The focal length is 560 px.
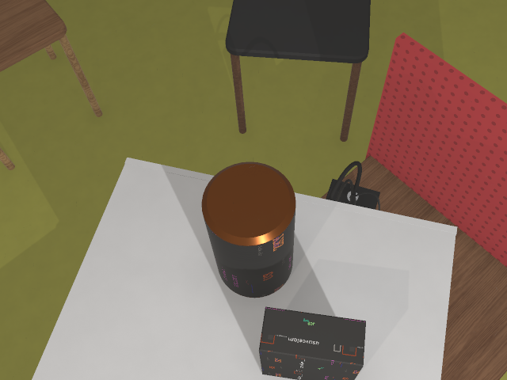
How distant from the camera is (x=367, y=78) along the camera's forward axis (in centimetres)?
221.1

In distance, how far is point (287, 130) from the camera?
6.922 feet

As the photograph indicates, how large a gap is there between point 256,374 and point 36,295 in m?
1.58

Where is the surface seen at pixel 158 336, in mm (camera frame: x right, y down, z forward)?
(-80, 123, 467)

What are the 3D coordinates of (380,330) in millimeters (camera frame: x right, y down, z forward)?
(105, 116, 462)

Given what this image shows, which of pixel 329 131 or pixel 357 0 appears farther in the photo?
pixel 329 131

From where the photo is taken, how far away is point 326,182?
2.00 metres

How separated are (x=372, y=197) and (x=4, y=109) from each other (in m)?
1.70

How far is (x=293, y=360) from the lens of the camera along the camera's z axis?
0.38 metres

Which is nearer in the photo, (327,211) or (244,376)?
(244,376)

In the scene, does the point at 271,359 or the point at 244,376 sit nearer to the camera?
the point at 271,359

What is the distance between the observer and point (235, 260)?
40.3 cm

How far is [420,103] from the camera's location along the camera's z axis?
1041 millimetres

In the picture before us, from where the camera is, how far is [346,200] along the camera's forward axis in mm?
1082

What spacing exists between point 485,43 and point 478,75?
173 mm

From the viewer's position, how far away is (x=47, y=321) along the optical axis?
1.80m

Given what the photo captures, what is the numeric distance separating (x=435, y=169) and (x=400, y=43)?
28.9 cm
